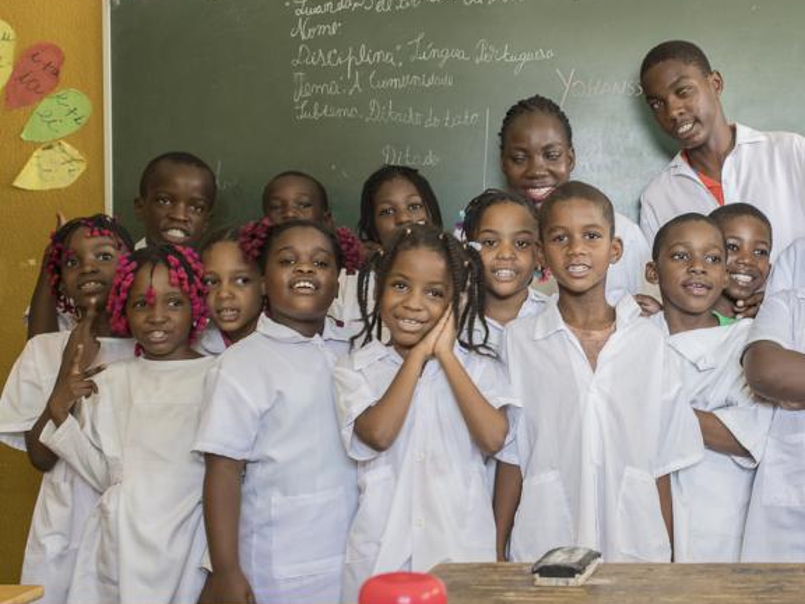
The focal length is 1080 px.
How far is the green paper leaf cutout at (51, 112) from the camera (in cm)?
385.5
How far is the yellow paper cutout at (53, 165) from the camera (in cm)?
386.5
